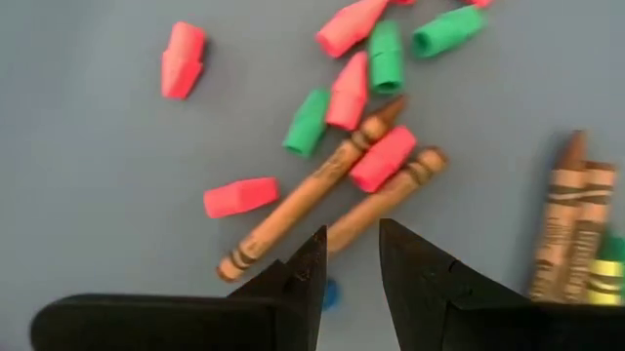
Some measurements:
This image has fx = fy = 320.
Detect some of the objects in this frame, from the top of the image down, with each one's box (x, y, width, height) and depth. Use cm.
pink pencil eraser cap: [315, 0, 74, 58]; 10.1 cm
green pencil eraser cap: [412, 6, 74, 52]; 9.9 cm
green pencil eraser cap: [368, 20, 36, 74]; 10.1 cm
pink pencil eraser cap: [161, 22, 45, 76]; 10.9 cm
pink pencil eraser cap: [326, 52, 42, 79]; 10.3 cm
green pencil eraser cap: [282, 89, 48, 69]; 10.6 cm
brown crayon: [217, 96, 188, 185]; 11.1 cm
pink pencil eraser cap: [350, 126, 67, 67]; 10.6 cm
brown crayon: [529, 131, 57, 170]; 10.3 cm
brown crayon: [327, 147, 120, 108]; 10.7 cm
brown crayon: [562, 162, 55, 141]; 10.2 cm
pink pencil eraser cap: [204, 177, 75, 41]; 11.2 cm

